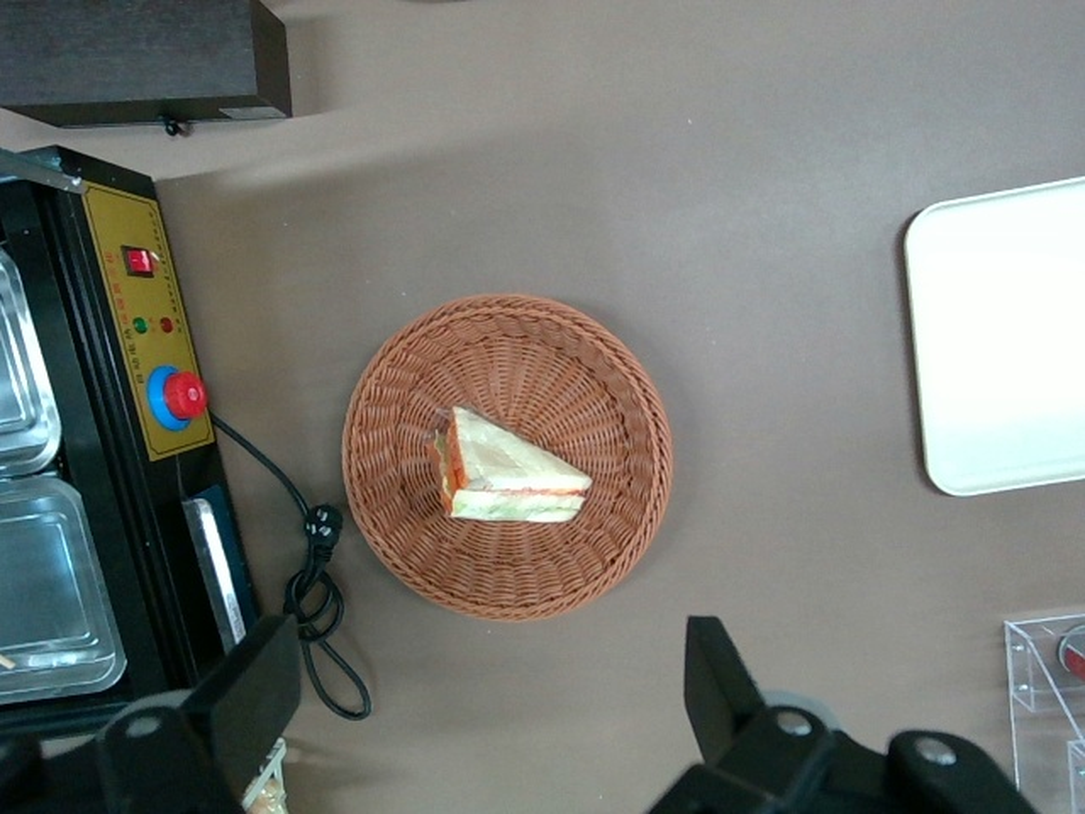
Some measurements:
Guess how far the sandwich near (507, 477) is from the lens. Roughly 52.1 centimeters from the viewpoint.
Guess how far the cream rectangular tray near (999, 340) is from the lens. Roughly 58.4 centimeters from the viewpoint.
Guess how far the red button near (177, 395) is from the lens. Roughly 56.3 centimeters from the viewpoint.
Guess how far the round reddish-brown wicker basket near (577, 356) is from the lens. Roughly 59.1 centimeters from the viewpoint.
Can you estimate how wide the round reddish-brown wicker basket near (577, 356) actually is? Roughly 28.9 centimeters.
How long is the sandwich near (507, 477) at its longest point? It's about 13.6 centimeters long.
